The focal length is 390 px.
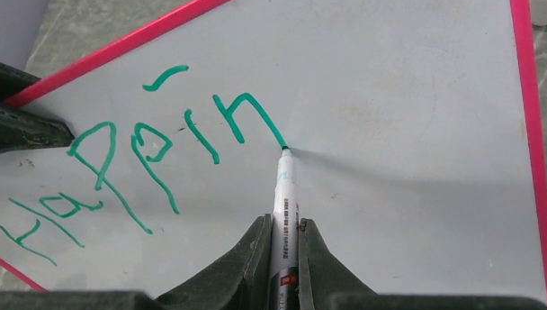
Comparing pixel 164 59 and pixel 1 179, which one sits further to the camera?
pixel 1 179

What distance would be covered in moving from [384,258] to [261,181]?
89mm

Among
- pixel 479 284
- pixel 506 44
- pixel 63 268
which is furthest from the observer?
pixel 63 268

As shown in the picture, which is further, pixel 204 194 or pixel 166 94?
pixel 204 194

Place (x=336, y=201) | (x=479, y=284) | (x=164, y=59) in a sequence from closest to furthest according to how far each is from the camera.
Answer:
(x=164, y=59)
(x=336, y=201)
(x=479, y=284)

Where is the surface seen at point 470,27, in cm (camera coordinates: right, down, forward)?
(7.2, -4.6, 13.9)

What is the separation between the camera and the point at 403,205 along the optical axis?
0.20 metres

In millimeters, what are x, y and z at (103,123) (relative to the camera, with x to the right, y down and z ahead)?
(-82, -15, 195)

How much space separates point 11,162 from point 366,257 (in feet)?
0.67

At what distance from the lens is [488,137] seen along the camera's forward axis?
0.17m

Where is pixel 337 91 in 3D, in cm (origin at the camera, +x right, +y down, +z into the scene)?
(2.7, -2.7, 16.5)

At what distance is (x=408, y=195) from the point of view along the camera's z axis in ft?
0.64

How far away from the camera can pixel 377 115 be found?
169 millimetres

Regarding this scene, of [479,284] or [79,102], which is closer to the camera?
[79,102]

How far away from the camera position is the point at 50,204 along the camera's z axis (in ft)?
0.78

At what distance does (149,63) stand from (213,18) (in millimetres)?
36

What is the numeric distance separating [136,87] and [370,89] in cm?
10.3

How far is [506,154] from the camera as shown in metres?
0.17

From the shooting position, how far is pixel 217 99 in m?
0.18

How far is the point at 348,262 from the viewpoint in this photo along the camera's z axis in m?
0.23

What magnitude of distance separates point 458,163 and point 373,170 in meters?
0.04

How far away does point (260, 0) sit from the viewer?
0.15m

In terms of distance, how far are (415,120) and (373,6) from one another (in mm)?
52
